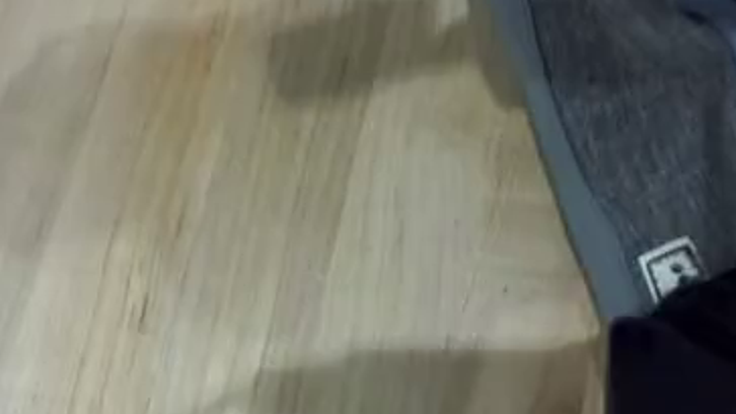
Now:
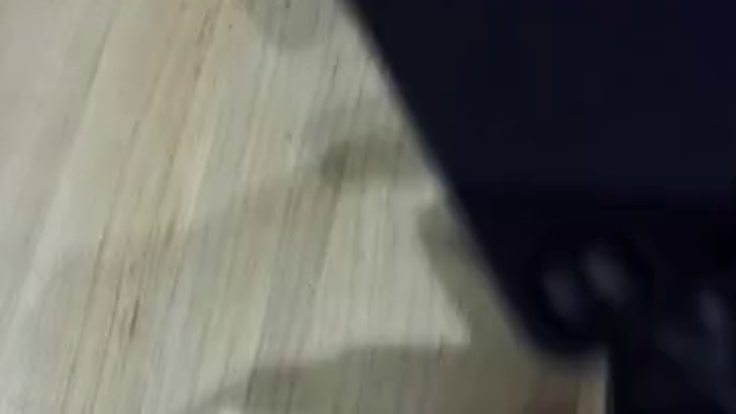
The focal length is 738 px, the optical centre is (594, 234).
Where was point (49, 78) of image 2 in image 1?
[61, 74]
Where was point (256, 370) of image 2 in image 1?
[263, 365]
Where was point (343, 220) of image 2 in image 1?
[351, 216]
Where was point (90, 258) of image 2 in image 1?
[100, 253]
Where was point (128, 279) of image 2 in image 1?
[138, 273]
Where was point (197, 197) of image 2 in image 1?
[206, 193]
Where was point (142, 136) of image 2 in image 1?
[153, 133]
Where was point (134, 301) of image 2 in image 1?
[144, 296]
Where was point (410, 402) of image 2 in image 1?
[416, 398]
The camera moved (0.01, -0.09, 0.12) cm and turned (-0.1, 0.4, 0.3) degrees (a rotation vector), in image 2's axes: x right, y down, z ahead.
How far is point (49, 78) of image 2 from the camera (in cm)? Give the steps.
Match in image 1: (61, 74)
Lens distortion: small
With the camera's turn undone = (61, 74) rotated by (0.1, -0.4, -0.3) degrees = (52, 75)
Shift in x = 52 − 49 = 3 px, too small to triangulate
Depth by eye ≈ 25.6 cm
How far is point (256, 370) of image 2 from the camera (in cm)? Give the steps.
Match in image 1: (263, 365)
Lens distortion: small
With the camera's turn undone = (263, 365) rotated by (0.1, -0.4, -0.3) degrees = (258, 366)
Shift in y = 366 − 370 = -4 px, too small to triangulate
Depth by eye ≈ 23.8 cm
